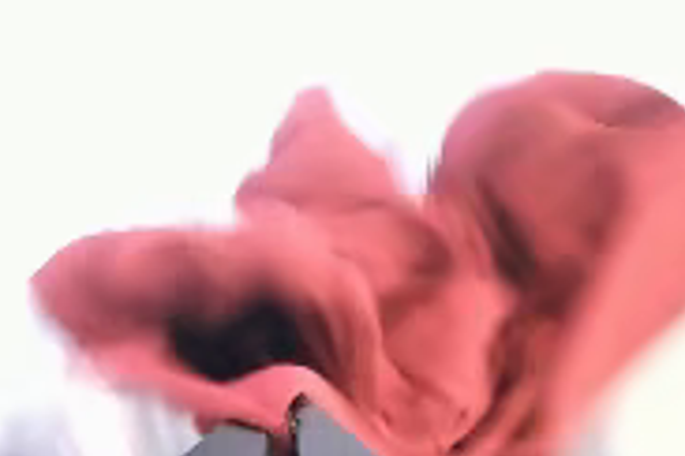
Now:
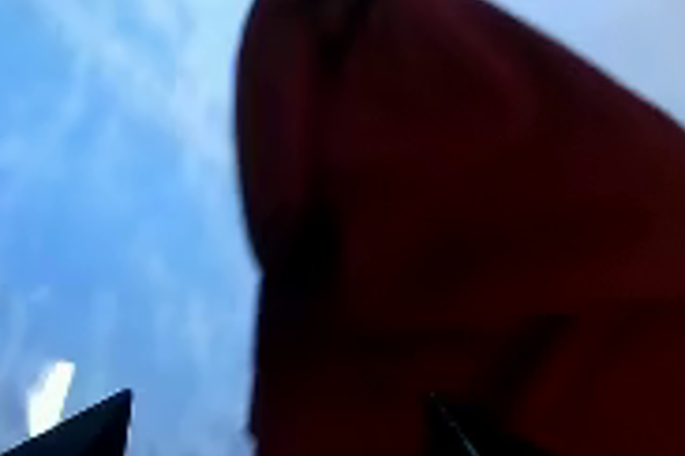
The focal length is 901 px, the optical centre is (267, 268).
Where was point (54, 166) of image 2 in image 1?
out of view
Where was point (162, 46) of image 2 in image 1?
out of view
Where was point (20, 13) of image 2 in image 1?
out of view
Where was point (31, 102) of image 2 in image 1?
out of view
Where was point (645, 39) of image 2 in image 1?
out of view
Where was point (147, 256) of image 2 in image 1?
out of view
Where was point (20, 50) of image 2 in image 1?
out of view
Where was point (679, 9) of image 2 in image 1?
out of view
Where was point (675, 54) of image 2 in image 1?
out of view
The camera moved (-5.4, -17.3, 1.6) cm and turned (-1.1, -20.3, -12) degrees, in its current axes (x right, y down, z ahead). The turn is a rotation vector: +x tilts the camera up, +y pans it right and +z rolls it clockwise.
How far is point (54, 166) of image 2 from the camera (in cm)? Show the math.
In image 1: out of view, so can't triangulate
Estimated depth: about 28.6 cm
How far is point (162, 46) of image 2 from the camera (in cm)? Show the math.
In image 1: out of view, so can't triangulate
Estimated depth: about 29.1 cm
